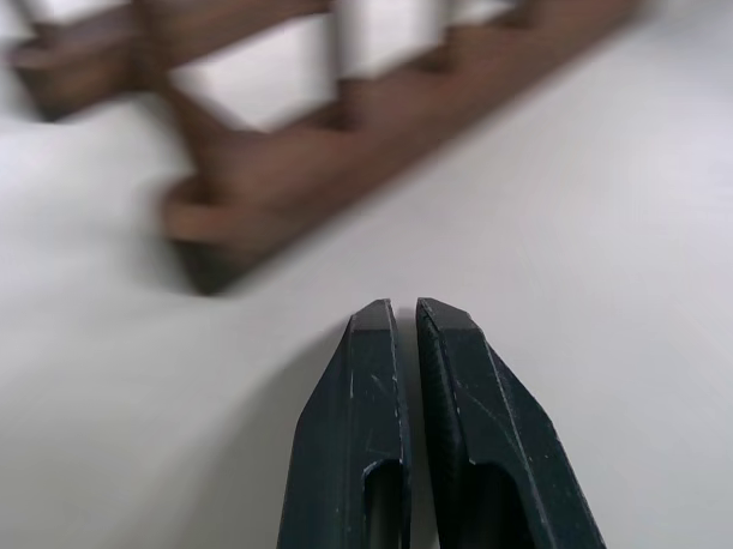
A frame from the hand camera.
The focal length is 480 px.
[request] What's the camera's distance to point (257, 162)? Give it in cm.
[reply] Around 11.3cm.
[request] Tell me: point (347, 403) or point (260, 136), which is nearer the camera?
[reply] It looks like point (347, 403) is nearer.
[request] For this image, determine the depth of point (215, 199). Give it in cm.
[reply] Maybe 10.6cm.
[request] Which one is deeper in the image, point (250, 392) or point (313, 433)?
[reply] Point (250, 392) is the farther one.
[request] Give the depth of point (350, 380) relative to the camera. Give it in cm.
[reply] It's about 7.0cm away.
